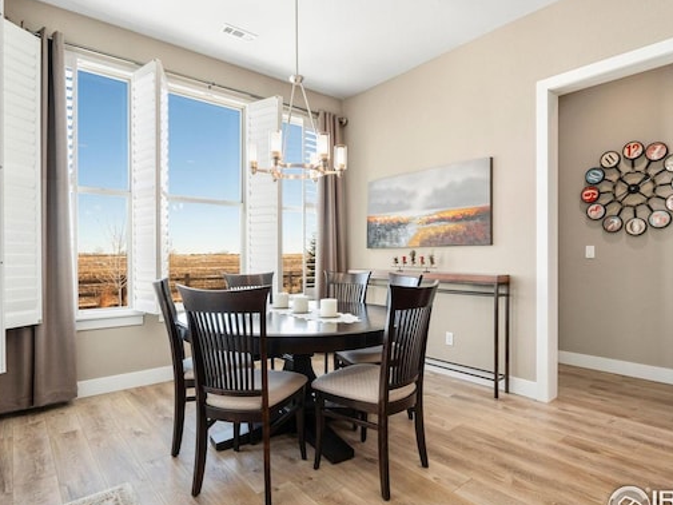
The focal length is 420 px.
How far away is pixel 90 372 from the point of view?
3.34m

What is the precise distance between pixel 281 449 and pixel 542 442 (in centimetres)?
155

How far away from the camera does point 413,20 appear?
344 cm

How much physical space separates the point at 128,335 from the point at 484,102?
12.0 feet

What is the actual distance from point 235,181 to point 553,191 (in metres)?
3.00

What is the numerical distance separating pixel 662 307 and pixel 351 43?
3652 millimetres

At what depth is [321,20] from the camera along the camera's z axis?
342 cm

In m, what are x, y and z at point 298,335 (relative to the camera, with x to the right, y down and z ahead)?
(-0.18, 0.39, 1.95)

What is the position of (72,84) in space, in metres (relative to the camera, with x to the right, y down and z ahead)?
(-2.05, -1.30, 3.34)

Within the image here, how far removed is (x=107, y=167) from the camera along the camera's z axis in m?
3.61

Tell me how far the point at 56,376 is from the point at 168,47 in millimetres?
2900

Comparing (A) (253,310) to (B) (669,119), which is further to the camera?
(B) (669,119)

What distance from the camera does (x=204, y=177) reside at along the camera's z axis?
446cm

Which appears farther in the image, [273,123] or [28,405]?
[273,123]

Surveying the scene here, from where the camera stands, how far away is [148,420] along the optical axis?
2832 millimetres

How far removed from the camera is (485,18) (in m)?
3.41

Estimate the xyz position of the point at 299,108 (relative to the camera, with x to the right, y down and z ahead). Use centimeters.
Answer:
(-41, -161, 476)

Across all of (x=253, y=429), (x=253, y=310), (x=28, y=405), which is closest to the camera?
(x=253, y=310)

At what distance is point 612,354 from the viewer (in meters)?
3.95

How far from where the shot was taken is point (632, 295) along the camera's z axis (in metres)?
3.84

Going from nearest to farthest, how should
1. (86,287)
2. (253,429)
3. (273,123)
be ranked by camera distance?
(253,429), (86,287), (273,123)

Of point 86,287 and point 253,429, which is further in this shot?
point 86,287

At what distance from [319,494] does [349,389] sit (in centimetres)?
49
